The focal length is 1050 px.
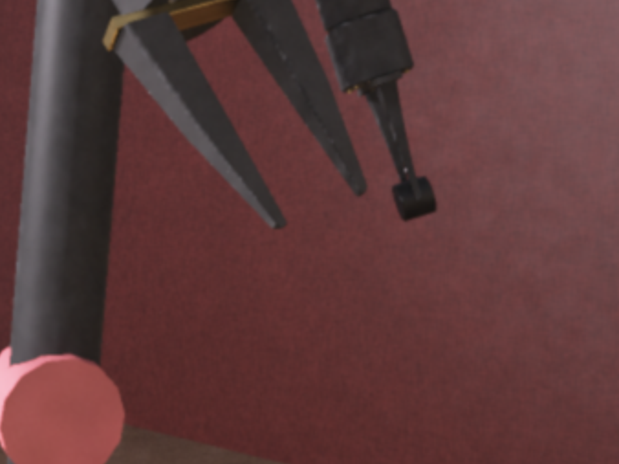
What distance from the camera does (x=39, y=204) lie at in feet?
2.529

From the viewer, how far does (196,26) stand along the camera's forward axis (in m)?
0.502

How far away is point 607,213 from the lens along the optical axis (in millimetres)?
2881

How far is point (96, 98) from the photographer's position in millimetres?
772

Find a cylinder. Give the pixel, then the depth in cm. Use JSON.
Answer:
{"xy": [411, 202], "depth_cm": 90.8}
